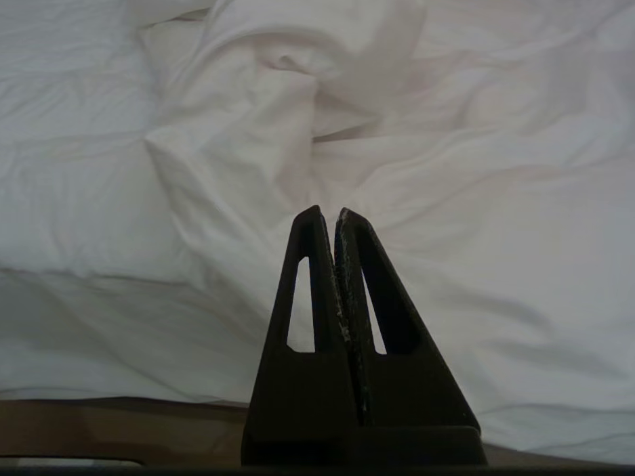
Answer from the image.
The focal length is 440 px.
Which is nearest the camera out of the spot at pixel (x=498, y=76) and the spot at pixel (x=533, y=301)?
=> the spot at pixel (x=533, y=301)
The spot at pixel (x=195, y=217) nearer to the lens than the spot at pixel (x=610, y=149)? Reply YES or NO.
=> YES
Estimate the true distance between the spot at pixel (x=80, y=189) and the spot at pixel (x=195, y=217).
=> 248 mm
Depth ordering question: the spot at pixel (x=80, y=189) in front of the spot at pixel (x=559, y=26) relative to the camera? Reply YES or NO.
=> YES
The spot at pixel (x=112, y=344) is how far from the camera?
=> 512 mm
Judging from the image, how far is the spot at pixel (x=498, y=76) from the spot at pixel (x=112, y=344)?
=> 585 mm
